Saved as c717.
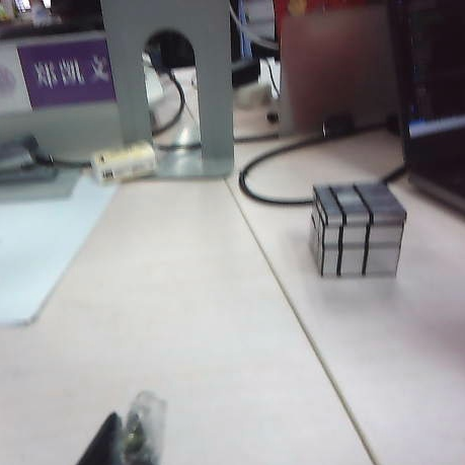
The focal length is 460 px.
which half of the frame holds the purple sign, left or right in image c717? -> left
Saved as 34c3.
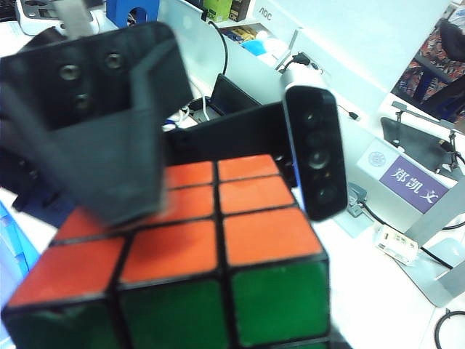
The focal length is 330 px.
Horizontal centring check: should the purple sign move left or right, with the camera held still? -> left
